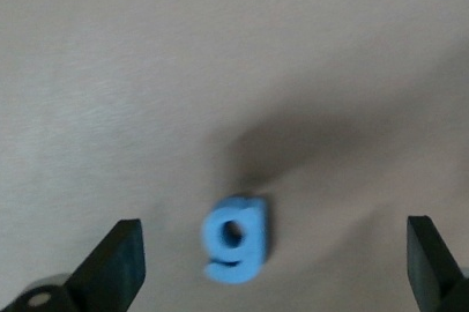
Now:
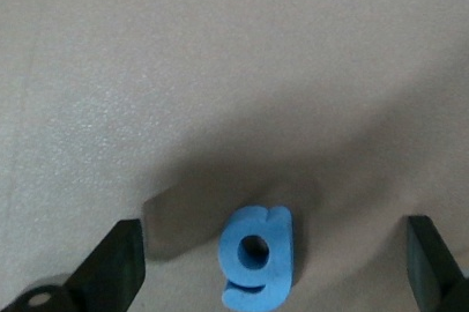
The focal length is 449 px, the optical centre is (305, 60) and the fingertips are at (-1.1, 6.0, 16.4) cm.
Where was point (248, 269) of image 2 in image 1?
[228, 248]
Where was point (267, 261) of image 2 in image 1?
[244, 241]
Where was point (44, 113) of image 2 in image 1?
[67, 116]
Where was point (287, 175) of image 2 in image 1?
[274, 169]
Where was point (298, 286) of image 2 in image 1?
[270, 262]
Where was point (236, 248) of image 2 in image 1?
[219, 230]
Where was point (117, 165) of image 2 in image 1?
[125, 161]
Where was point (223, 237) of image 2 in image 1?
[208, 221]
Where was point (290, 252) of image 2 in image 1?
[265, 234]
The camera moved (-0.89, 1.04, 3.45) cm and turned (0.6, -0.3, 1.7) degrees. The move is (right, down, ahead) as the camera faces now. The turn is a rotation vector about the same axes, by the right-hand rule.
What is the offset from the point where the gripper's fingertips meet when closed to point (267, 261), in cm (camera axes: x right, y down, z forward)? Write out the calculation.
Match in image 1: (244, 241)
Lens distortion: small
Without the rotation = (244, 241) rotated by (-0.6, 0.3, -1.7) degrees = (252, 248)
Shift in x = 252 - 267 = -15 px
Pixels from centre = 252 - 305 = -53 px
Depth = (focal length · move right - pixels from centre · move ahead) / shift = (449 · (-0.89) - (-53) · 3.45) / (-15) = (-399.61 - (-182.85)) / (-15) = -216.76 / (-15) = 14.5 cm
Right of the camera = (x - centre x) · depth / focal length = (267 - 305) · 14.5 / 449 = -1.2 cm
Down from the camera = (y - centre y) · depth / focal length = (261 - 60) · 14.5 / 449 = 6.5 cm
From the fingertips = (right, down, depth) - fingertips = (-1.2, 6.5, 14.5) - (-1.1, 6.0, 16.4) = (-0.1, 0.5, -1.9) cm
If I closed now, would that point be between the fingertips? yes
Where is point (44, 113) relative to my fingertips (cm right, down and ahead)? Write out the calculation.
Match in image 1: (67, 116)
Lens distortion: small
Without the rotation = (67, 116) rotated by (-0.6, 0.3, -1.7) degrees = (71, 128)
Shift in x = 71 - 44 = 27 px
Pixels from centre = 71 - 305 = -234 px
Depth = (focal length · move right - pixels from centre · move ahead) / shift = (449 · (-0.89) - (-234) · 3.45) / 27 = (-399.61 - (-807.3)) / 27 = 407.69 / 27 = 15.1 cm
Right of the camera = (x - centre x) · depth / focal length = (44 - 305) · 15.1 / 449 = -8.8 cm
Down from the camera = (y - centre y) · depth / focal length = (113 - 60) · 15.1 / 449 = 1.8 cm
From the fingertips = (right, down, depth) - fingertips = (-8.8, 1.8, 15.1) - (-1.1, 6.0, 16.4) = (-7.7, -4.2, -1.3) cm
If I closed now, would that point be between the fingertips? no
